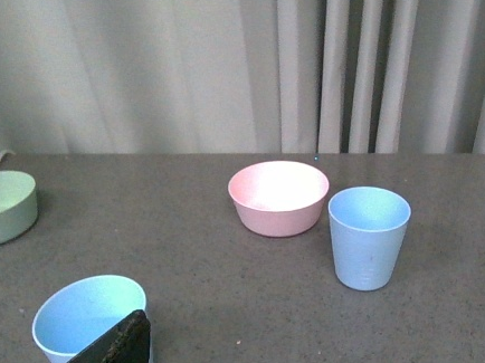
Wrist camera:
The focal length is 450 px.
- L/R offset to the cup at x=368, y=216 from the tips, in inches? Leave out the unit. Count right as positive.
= 2.6
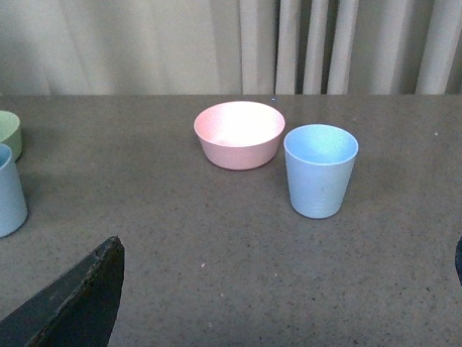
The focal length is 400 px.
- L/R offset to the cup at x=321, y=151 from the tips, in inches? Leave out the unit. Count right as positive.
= 2.6
